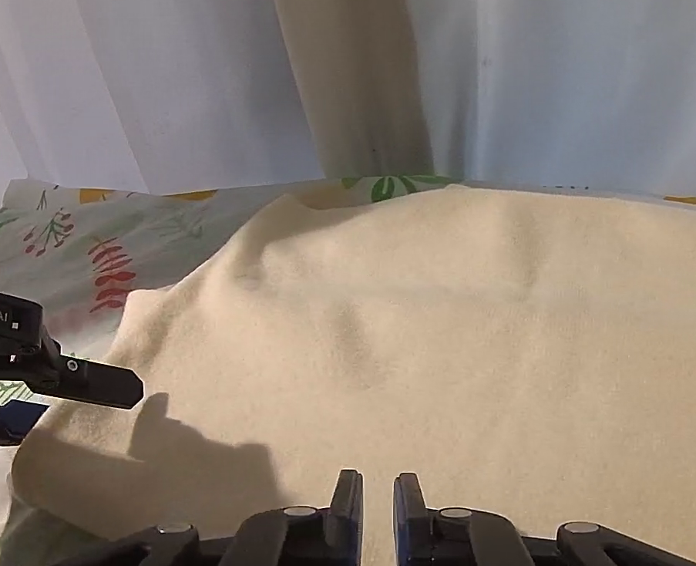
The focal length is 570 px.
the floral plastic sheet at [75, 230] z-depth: 531 mm.
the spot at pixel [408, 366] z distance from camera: 250 mm.
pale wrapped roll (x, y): No pale wrapped roll in view.
